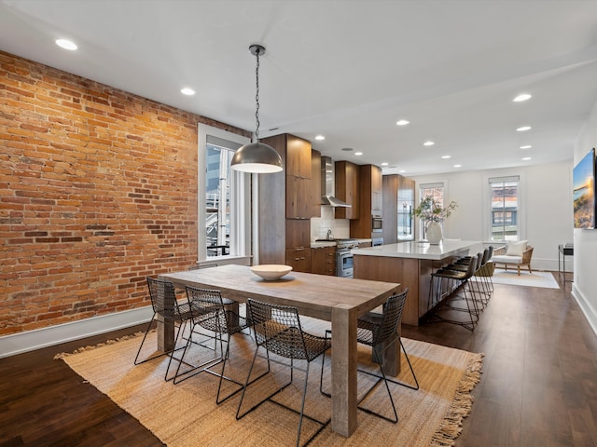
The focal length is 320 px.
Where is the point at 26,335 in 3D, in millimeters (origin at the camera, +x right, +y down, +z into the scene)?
(-2563, 1059, 2992)

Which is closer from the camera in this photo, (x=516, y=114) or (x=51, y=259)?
(x=51, y=259)

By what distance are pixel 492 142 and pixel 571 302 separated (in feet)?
9.62

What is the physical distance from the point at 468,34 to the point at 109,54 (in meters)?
3.12

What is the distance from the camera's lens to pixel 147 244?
394cm

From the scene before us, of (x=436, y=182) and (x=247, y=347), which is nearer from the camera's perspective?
(x=247, y=347)

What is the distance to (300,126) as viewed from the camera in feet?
16.0

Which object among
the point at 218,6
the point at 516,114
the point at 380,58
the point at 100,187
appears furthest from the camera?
the point at 516,114

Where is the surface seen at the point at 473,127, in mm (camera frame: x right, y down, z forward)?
(2695, -1487, 4891)

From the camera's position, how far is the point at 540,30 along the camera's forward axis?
2.49 meters

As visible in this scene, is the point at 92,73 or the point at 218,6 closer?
the point at 218,6

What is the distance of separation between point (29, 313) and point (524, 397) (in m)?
4.22

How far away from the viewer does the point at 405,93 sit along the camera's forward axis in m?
3.74

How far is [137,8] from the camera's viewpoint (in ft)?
7.47

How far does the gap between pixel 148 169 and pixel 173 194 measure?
43cm

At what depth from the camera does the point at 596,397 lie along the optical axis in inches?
87.2

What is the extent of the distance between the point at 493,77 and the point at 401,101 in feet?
3.18

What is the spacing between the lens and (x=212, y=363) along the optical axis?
278 centimetres

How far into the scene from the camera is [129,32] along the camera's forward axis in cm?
255

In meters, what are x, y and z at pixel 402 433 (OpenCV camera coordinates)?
(0.61, 1.22, 1.85)

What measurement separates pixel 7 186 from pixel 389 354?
3655 mm

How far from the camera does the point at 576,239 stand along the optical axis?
524 centimetres

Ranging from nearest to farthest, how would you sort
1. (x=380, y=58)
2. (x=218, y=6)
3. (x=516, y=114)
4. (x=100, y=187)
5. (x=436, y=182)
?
1. (x=218, y=6)
2. (x=380, y=58)
3. (x=100, y=187)
4. (x=516, y=114)
5. (x=436, y=182)
